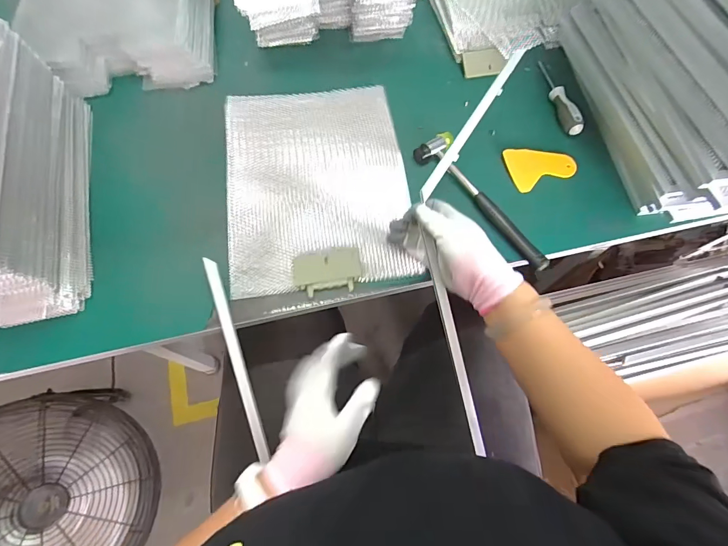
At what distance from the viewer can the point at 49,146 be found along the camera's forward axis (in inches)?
19.42

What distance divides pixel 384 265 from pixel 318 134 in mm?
233

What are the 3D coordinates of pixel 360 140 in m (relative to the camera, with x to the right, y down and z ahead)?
(-0.005, -0.200, 0.581)

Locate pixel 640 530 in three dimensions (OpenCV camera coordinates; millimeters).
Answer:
(190, 177, 265)

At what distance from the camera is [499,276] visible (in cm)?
39.6

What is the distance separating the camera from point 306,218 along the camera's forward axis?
530mm

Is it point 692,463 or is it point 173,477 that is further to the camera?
point 173,477

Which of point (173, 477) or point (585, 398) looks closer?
point (585, 398)

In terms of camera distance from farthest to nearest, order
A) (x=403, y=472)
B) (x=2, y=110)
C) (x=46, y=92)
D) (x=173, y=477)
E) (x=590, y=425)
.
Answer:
(x=173, y=477) → (x=46, y=92) → (x=2, y=110) → (x=590, y=425) → (x=403, y=472)

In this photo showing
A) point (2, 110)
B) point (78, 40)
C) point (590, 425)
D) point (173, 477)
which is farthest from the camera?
point (173, 477)

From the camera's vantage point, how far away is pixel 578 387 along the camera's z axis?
36.1cm

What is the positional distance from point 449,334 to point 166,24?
0.607m

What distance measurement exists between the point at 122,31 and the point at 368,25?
0.375m

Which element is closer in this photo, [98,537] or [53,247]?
[53,247]

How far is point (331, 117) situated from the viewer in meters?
0.599

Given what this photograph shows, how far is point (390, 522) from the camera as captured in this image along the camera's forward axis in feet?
0.860

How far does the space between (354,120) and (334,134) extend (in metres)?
0.042

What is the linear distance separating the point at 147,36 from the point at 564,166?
653 mm

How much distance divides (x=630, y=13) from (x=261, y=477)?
0.663 m

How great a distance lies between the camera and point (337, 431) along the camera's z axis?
373 mm

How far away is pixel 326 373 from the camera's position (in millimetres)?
405

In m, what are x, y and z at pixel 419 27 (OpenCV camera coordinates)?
(0.097, -0.427, 0.670)

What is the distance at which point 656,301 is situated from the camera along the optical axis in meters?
0.741
